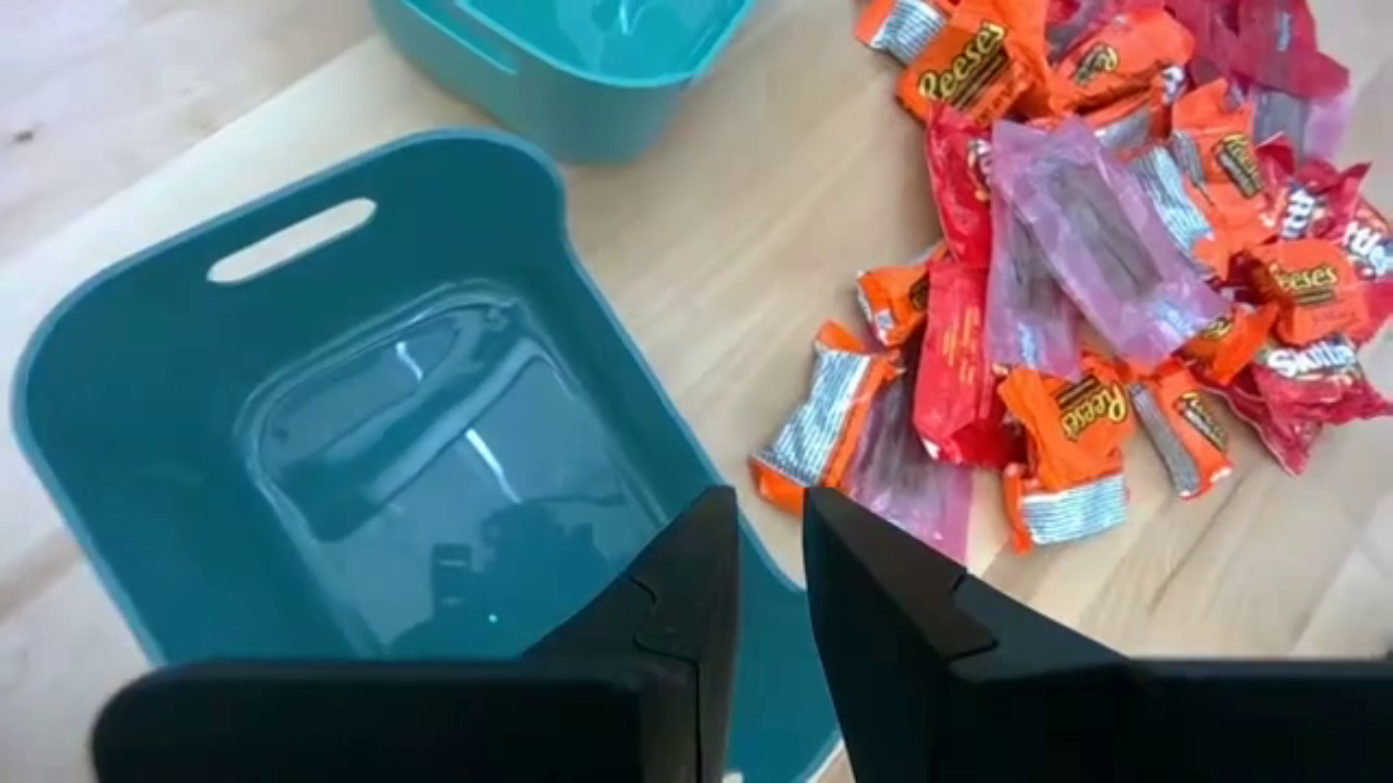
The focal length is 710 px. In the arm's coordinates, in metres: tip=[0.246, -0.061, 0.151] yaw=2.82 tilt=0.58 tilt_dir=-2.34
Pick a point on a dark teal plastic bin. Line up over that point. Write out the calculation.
Dark teal plastic bin: at (131, 460)
Spot straight below the gripper: (614, 520)
Gap right in the picture ≈ -0.137 m
Gap up in the picture ≈ 0.016 m
Picture right, in the arm's axes = (cos(yaw), sin(yaw)) = (cos(2.82), sin(2.82)) = (-0.949, 0.316)
Picture up, in the arm's axes = (-sin(yaw), cos(yaw)) = (-0.316, -0.949)
Move = gap right * picture right + gap up * picture up = -0.137 * (-0.949, 0.316) + 0.016 * (-0.316, -0.949) = (0.125, -0.058) m
Target = tip + move = (0.246, -0.061) + (0.125, -0.058) = (0.371, -0.119) m
Length of the move = sqrt(0.125^2 + (-0.058)^2) = 0.138 m
Lined up already (within 0.02 m)? 0.138 >= 0.02, so no
